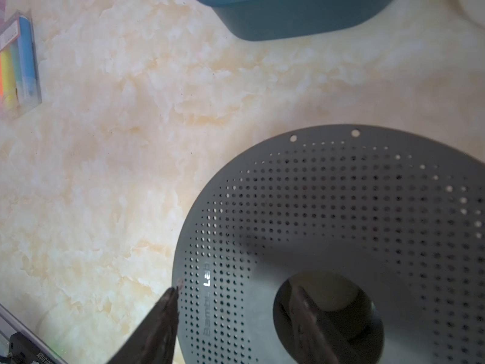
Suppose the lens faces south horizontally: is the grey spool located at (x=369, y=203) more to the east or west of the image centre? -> west
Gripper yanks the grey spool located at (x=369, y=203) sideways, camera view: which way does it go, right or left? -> left
